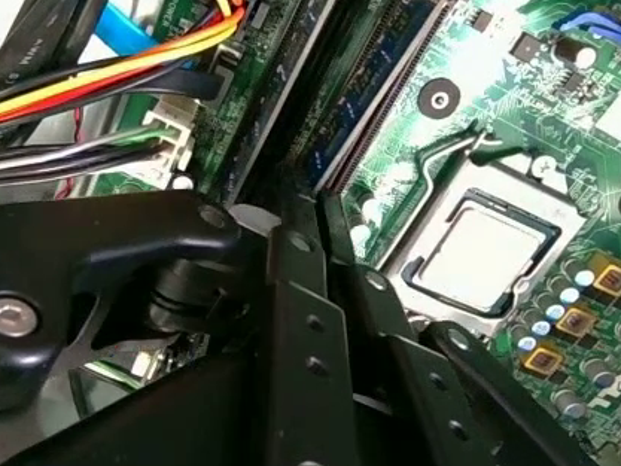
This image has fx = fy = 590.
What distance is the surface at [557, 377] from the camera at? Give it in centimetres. It's roughly 22.7 cm from the lens.
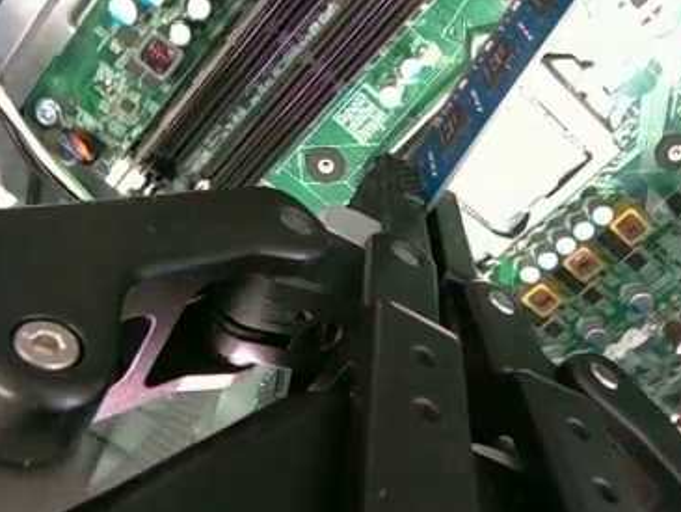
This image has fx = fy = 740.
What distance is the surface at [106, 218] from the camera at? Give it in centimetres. It's roughly 9.6 cm from the lens.
